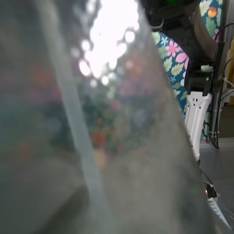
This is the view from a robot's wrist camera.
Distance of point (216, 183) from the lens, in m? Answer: 0.465 meters
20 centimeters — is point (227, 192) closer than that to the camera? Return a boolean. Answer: False
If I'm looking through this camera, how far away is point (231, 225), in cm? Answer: 33.4 centimeters
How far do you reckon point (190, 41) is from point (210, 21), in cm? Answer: 50.3 centimeters
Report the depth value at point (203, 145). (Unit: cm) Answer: 70.0 centimeters
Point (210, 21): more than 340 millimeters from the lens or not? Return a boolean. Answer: True
